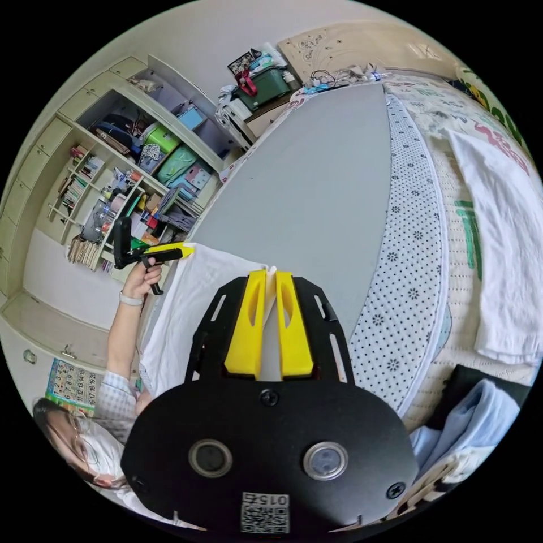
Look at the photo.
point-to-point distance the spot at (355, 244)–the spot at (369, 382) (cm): 23
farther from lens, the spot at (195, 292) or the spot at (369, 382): spot at (195, 292)
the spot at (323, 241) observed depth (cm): 31
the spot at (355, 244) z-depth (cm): 27
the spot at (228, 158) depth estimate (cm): 280
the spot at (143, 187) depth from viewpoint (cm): 203
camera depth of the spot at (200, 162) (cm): 257
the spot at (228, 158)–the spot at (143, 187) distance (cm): 184
